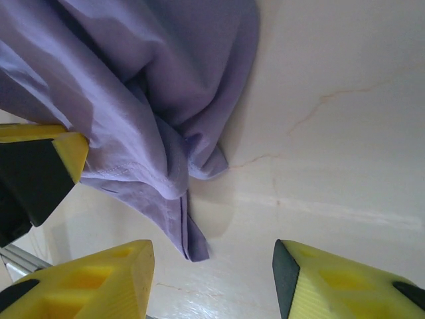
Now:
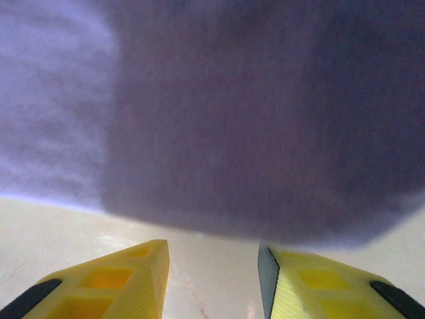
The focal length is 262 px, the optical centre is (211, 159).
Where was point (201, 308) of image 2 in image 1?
hidden
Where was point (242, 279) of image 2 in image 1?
hidden
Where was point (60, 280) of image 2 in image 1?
on the gripper
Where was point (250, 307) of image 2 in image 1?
hidden
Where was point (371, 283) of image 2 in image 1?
on the gripper
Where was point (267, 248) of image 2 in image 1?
on the gripper
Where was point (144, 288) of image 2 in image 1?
on the gripper
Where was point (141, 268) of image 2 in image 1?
on the gripper
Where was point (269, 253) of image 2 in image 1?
on the gripper
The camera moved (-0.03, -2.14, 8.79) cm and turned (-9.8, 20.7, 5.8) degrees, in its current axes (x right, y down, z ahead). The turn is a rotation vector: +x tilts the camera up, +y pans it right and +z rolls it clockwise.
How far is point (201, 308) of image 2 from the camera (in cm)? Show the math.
Same point in image 1: hidden, so can't triangulate
Estimated depth ≈ 13.3 cm
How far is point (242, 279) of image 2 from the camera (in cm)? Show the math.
Same point in image 1: hidden, so can't triangulate
Estimated depth ≈ 11.6 cm
